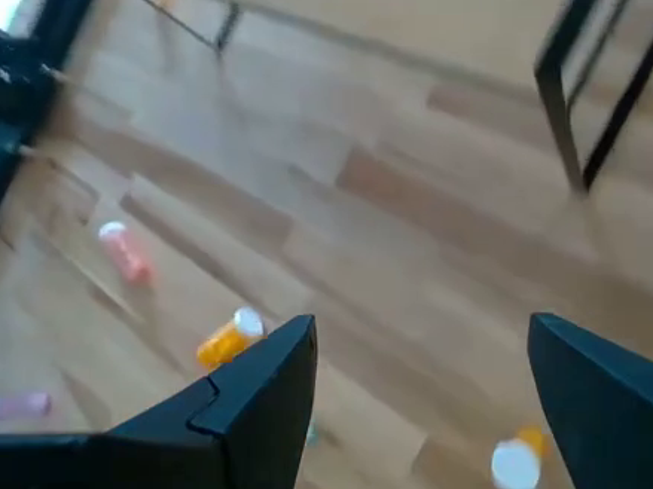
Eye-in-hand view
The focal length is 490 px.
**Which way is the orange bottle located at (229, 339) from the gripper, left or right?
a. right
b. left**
b

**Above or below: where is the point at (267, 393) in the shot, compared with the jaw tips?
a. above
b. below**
b

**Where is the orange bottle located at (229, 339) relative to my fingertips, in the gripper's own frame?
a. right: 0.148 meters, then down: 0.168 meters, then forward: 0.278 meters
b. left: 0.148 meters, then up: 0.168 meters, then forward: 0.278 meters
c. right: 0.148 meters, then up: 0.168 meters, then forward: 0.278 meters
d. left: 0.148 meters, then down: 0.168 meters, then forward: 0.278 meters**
d

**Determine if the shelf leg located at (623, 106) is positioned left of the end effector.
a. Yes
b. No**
b

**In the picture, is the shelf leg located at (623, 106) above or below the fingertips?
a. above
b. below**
a

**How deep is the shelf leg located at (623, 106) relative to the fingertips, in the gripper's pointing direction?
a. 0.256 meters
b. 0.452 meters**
a

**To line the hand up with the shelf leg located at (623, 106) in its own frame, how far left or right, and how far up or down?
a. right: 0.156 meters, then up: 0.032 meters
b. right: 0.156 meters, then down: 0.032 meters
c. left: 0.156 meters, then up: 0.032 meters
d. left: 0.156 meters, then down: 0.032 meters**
a

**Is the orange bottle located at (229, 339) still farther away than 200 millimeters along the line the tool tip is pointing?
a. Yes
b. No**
a

